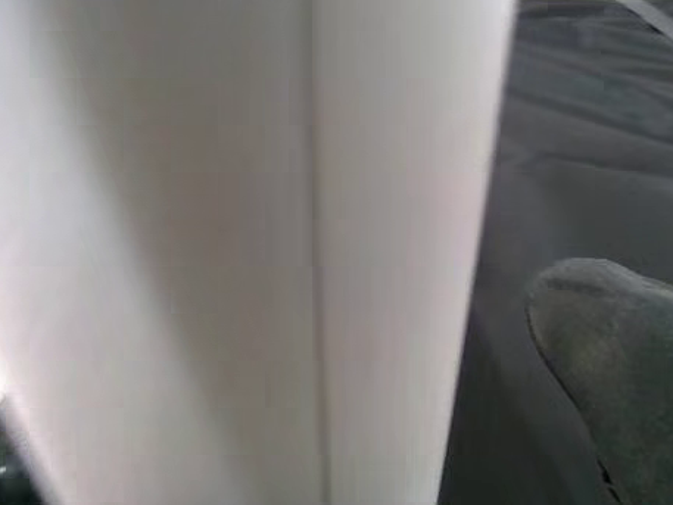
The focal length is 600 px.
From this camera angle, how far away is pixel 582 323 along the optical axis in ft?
0.28

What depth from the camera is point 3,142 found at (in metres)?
0.10

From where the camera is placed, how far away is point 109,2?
0.10 m

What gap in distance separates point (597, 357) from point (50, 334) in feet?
0.33

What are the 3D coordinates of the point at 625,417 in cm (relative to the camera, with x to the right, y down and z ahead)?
(3.5, 2.0, 7.5)

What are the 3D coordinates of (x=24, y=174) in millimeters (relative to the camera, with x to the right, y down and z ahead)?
(-52, -13, 97)

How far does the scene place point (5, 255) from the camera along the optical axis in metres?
0.13

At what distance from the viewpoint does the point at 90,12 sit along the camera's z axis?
0.326 feet

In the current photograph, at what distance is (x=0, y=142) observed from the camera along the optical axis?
0.10 meters

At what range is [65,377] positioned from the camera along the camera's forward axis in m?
0.09

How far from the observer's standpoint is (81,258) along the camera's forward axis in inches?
4.07

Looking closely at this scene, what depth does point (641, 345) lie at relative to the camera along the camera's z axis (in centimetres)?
7.7

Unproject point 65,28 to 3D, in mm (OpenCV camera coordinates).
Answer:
(-46, -38, 98)

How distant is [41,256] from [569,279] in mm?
90
